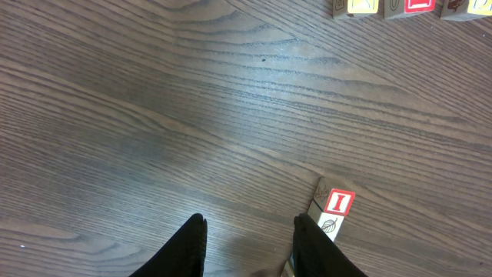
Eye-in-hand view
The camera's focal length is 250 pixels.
### How far to go forward till I'm level with the red-bordered block at 340,199, in m? Tell me briefly.
0.148 m or so.

### Give me the side offset to the red-bordered block at 340,199, measured from the fingertips. [m] Tell me briefly.
I'd say 0.104 m to the right.

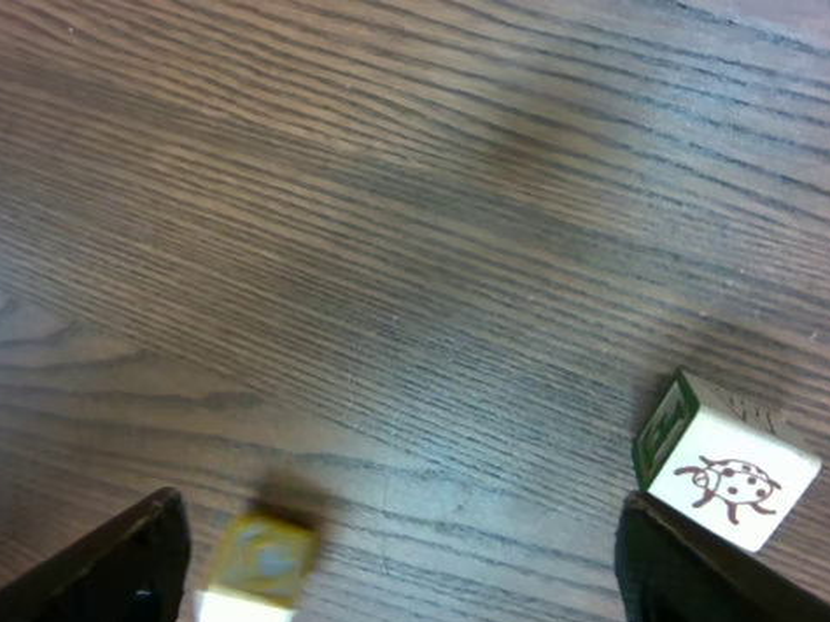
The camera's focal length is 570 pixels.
### How far to go forward till I'm level with the block at 725,463, in m? Tell me briefly.
0.038 m or so.

### Give me the side offset to the block at 725,463, measured from the fingertips. [m] Tell me briefly.
I'd say 0.079 m to the right.

